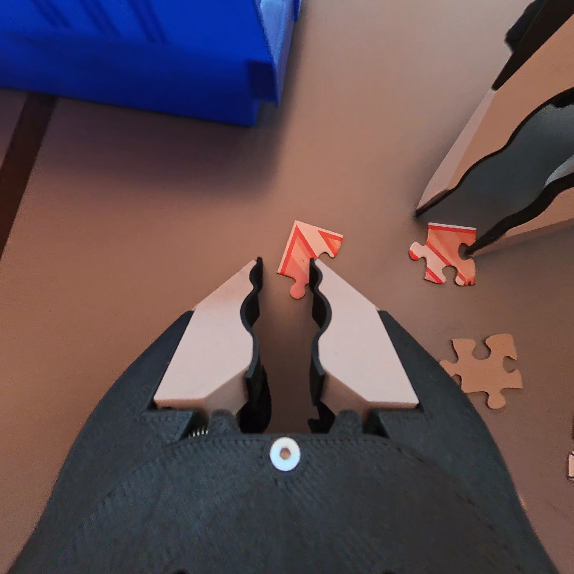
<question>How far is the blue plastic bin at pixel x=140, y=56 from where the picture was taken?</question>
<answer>roughly 124 millimetres</answer>
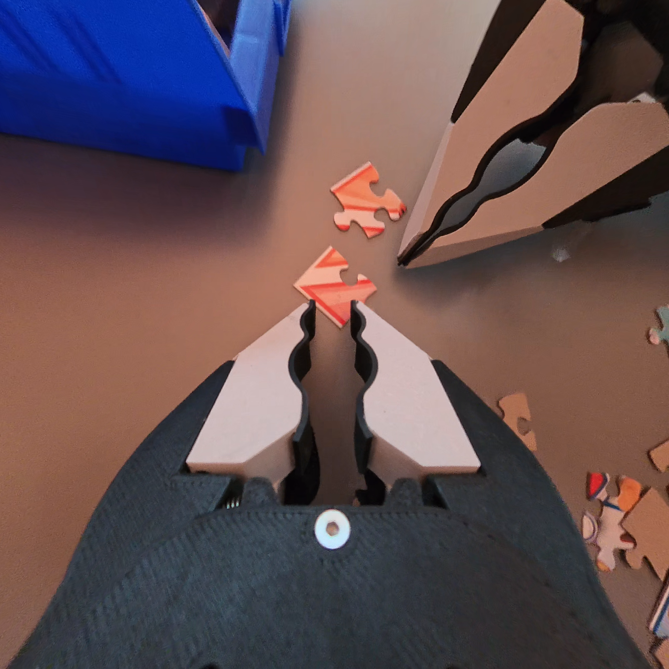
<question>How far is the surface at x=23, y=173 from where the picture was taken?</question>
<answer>roughly 157 millimetres</answer>
